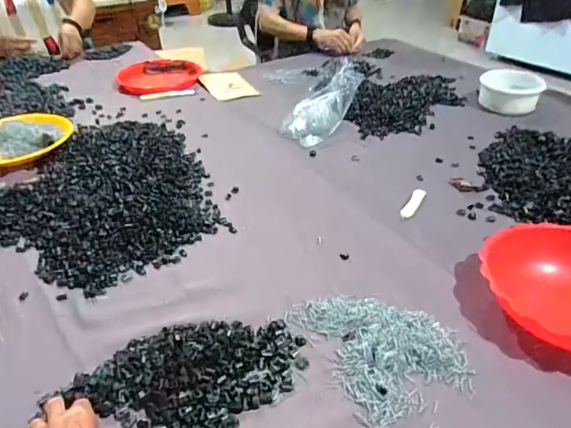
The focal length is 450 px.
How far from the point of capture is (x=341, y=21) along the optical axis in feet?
5.79

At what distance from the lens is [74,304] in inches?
25.45

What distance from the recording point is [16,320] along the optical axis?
24.67 inches

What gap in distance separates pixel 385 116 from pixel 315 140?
0.24 m

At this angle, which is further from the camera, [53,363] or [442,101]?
[442,101]

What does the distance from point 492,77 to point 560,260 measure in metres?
0.90

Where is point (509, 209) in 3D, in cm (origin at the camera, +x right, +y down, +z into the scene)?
(43.0, -1.0, 85.7)

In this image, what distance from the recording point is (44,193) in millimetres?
821

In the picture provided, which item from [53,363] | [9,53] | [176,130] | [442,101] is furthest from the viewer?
[9,53]

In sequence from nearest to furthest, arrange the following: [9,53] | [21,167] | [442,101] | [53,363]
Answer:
[53,363] < [21,167] < [442,101] < [9,53]

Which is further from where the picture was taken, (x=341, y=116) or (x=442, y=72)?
(x=442, y=72)

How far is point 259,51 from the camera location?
184.6 cm

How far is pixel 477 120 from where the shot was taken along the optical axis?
1.21 metres

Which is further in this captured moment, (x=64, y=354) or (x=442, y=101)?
(x=442, y=101)

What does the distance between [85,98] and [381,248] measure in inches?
37.59

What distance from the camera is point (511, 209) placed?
33.66 inches

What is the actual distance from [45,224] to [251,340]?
0.44 m

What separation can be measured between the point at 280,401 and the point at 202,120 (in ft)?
2.70

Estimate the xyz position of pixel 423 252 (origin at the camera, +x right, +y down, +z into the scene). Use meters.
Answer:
(0.235, 0.066, 0.762)

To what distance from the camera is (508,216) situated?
2.740 feet

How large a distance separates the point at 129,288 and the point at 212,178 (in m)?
0.33

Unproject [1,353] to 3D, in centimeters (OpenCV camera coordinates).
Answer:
(-37.1, 18.3, 58.3)

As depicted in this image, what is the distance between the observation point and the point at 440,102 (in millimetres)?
1285
